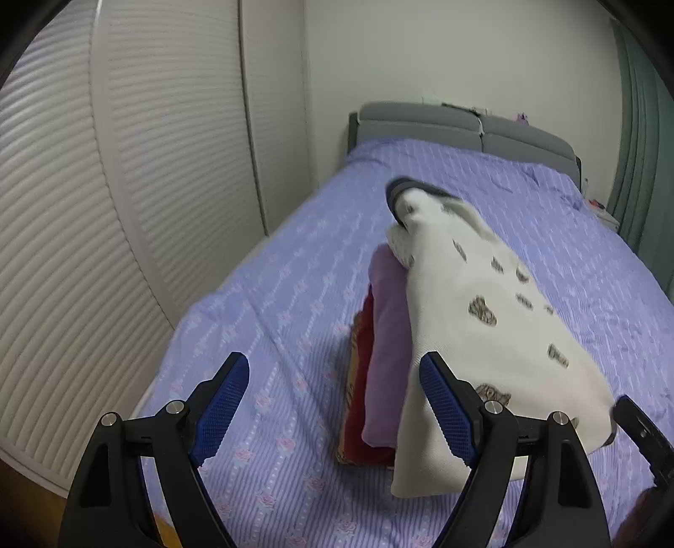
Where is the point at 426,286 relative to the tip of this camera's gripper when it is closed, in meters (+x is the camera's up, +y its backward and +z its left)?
(0.034, -0.026, -0.059)

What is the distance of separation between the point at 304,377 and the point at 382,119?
1789 millimetres

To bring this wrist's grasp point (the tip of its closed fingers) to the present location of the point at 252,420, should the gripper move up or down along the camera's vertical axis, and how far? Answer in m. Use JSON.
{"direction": "down", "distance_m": 0.144}

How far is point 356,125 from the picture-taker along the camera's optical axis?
1617mm

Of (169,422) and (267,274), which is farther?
(267,274)

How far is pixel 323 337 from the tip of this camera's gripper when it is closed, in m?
0.280

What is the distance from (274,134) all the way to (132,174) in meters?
1.082

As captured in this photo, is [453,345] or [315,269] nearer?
[453,345]

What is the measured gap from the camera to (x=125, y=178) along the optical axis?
24.49 inches

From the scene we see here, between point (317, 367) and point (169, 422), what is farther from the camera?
point (317, 367)

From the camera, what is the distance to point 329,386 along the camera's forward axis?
0.339m

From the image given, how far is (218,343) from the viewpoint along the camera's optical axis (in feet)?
1.332

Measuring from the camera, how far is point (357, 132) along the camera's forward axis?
1620 millimetres

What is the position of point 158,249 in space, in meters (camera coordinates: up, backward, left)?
(0.139, -0.844, 0.689)

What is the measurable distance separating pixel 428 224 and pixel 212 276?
121.2cm

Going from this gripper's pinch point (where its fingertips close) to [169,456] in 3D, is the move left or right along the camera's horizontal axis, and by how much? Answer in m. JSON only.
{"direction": "left", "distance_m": 0.045}

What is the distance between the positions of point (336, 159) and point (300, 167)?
341 millimetres

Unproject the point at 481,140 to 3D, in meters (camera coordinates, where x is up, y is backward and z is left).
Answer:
(1.007, -1.378, -1.029)

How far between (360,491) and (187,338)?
0.385m

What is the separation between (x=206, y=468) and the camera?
23.6 centimetres

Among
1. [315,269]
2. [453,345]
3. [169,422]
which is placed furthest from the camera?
[315,269]

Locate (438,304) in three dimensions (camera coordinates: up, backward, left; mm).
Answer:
(-12, -150, -65)

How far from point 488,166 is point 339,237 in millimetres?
1076

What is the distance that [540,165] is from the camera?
1040 millimetres

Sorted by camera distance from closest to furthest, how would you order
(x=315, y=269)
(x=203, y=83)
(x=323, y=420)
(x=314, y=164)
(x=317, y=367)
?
(x=323, y=420) < (x=317, y=367) < (x=315, y=269) < (x=203, y=83) < (x=314, y=164)

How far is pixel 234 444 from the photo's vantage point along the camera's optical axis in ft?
0.876

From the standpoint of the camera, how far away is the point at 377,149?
1.306 m
